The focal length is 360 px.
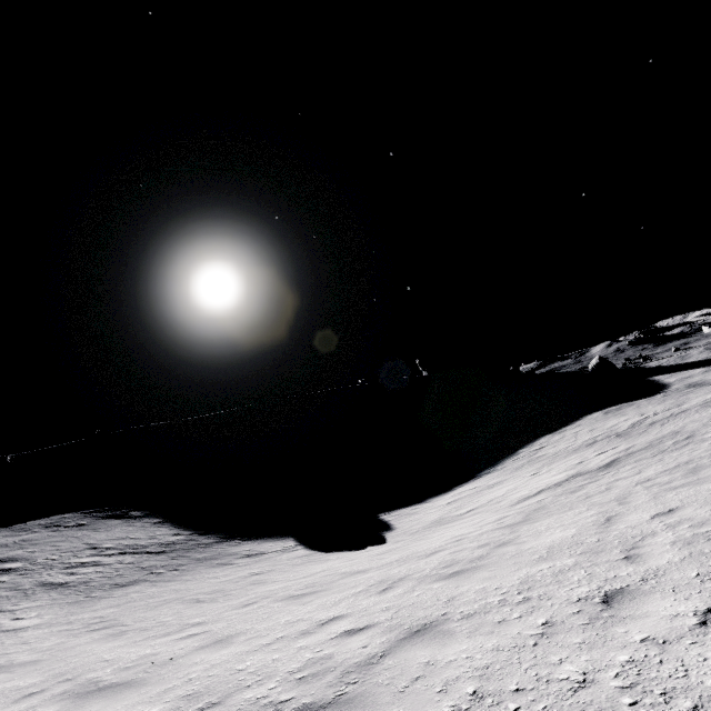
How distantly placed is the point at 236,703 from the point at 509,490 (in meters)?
16.6

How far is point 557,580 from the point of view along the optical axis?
15.9 ft

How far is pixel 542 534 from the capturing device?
24.5 ft

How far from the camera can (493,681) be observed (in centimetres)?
296

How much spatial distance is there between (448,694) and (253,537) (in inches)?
902

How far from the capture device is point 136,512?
31656 millimetres

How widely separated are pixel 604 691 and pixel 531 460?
2452cm

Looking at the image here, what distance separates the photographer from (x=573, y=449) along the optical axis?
72.7ft

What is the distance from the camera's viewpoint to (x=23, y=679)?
639cm

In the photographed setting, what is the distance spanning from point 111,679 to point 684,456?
15.3 metres

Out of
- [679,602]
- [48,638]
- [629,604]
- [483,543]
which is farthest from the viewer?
[48,638]

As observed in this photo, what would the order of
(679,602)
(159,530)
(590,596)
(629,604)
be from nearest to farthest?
(679,602) < (629,604) < (590,596) < (159,530)

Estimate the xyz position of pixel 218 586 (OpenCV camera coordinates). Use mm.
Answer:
(-4722, 7933, 12234)

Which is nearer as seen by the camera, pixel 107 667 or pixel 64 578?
pixel 107 667

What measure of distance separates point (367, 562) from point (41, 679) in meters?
7.50

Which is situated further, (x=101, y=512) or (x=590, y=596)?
(x=101, y=512)

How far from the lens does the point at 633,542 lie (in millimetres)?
5426

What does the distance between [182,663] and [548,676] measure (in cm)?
559

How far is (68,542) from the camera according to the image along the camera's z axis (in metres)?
23.7

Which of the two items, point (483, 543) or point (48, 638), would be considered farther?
point (48, 638)

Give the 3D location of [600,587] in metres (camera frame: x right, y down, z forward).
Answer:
(2.91, 2.75, 4.23)

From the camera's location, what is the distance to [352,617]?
573cm

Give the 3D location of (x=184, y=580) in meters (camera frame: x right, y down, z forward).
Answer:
(-6.99, 9.22, 14.56)
